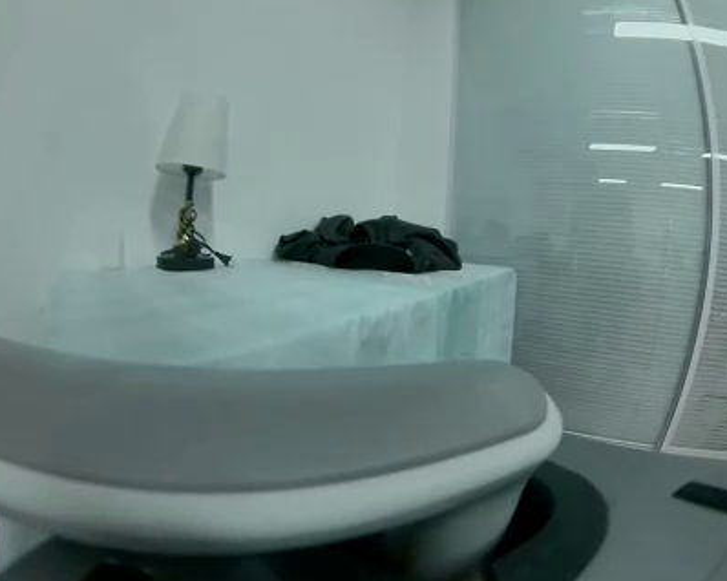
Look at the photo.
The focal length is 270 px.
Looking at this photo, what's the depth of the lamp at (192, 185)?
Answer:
Roughly 21.9 inches from the viewpoint.
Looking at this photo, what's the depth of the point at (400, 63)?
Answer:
Roughly 43.9 inches from the viewpoint.
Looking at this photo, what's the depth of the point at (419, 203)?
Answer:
Roughly 47.5 inches from the viewpoint.
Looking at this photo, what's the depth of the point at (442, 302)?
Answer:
Roughly 17.6 inches from the viewpoint.
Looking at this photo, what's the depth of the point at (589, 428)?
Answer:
Roughly 34.1 inches from the viewpoint.
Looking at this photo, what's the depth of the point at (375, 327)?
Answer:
Roughly 12.0 inches from the viewpoint.
